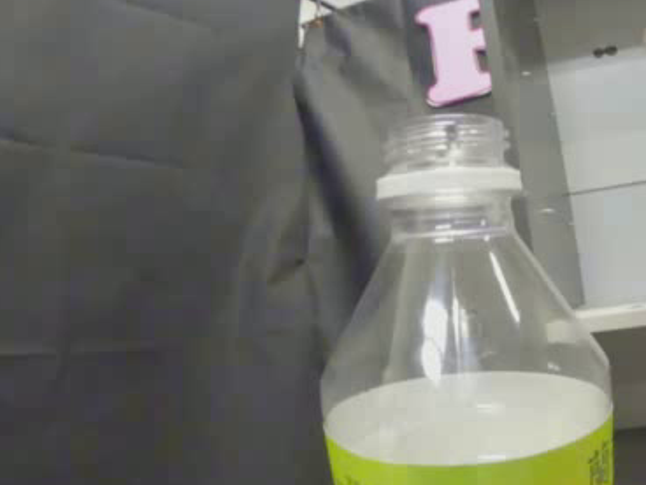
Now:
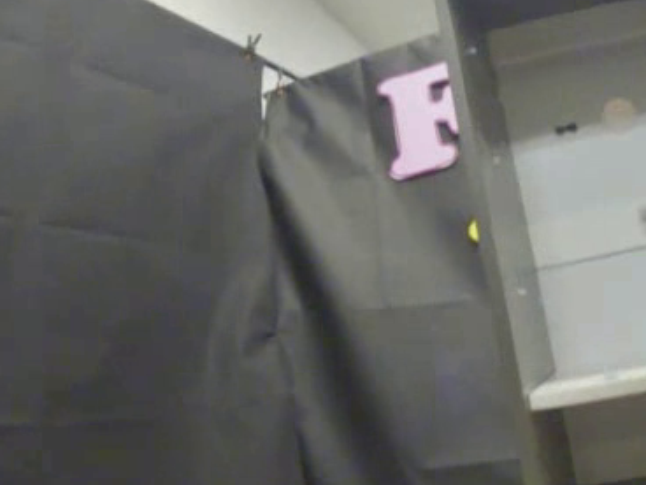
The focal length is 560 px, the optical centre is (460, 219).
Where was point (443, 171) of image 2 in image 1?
[480, 97]
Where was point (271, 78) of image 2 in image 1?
[309, 9]
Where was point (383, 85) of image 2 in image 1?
[422, 13]
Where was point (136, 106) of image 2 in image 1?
[168, 36]
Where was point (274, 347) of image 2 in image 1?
[302, 274]
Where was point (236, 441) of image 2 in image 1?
[257, 371]
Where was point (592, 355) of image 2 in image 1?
[621, 285]
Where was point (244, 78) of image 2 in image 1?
[281, 8]
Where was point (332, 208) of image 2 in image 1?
[366, 133]
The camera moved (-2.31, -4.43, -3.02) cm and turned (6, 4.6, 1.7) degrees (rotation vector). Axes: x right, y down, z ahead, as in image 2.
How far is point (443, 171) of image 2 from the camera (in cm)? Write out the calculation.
Match in image 1: (480, 97)
Lens distortion: too large to triangulate
Depth ≈ 133.7 cm
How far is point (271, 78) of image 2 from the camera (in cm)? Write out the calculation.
Match in image 1: (309, 9)
Lens distortion: too large to triangulate
Depth ≈ 173.3 cm
